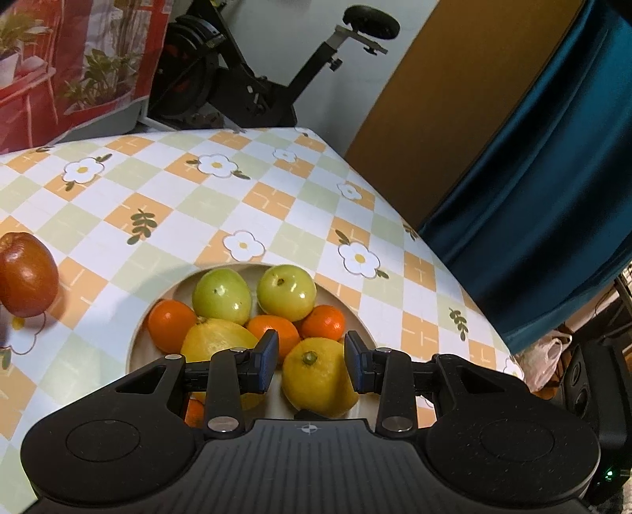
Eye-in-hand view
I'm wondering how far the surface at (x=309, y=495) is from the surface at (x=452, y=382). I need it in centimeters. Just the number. 5.5
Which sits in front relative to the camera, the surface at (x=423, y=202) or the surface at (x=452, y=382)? surface at (x=452, y=382)
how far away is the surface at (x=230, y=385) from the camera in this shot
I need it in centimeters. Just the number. 7.9
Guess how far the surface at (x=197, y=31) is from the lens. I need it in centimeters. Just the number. 82.5
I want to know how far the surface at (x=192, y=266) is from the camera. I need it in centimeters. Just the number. 25.4
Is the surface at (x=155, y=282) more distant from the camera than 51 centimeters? nope
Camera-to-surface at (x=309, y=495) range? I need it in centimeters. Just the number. 4.1
